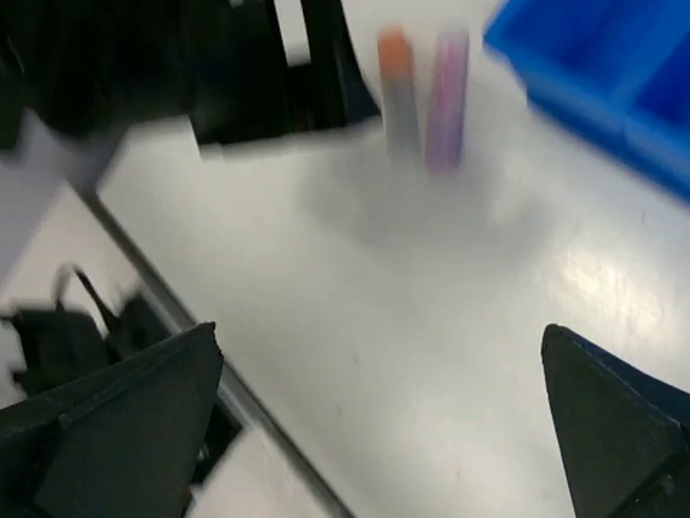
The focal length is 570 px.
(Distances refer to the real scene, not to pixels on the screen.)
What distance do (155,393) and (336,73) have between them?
9.51 inches

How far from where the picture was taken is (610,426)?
0.095 meters

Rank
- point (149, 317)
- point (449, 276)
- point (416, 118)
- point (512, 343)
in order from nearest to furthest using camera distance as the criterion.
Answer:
point (512, 343), point (449, 276), point (416, 118), point (149, 317)

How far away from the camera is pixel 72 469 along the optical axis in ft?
0.287

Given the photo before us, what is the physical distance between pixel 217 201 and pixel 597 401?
1.577 feet

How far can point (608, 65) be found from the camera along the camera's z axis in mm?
356

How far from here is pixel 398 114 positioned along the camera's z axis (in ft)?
1.417

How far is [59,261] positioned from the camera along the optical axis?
26.03 inches

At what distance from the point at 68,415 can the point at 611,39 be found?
1.265 ft

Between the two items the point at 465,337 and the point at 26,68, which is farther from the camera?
the point at 465,337

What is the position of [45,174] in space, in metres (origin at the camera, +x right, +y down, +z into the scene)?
(-0.334, -0.094, 0.663)

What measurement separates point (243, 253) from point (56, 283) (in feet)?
0.894

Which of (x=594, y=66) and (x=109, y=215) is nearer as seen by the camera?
(x=594, y=66)

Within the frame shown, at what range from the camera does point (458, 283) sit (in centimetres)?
39.0

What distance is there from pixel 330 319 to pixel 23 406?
0.352m

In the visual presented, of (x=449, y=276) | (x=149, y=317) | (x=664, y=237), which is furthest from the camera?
(x=149, y=317)

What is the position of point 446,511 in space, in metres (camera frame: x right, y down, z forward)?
(0.067, 0.166, 0.362)

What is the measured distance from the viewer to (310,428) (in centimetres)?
43.6

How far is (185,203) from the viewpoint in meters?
0.570

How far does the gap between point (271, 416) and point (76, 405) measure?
15.11 inches

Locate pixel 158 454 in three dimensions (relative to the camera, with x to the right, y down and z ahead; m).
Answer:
(-0.037, 0.039, 0.116)

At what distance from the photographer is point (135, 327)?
1.808ft

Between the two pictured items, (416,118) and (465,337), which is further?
(416,118)
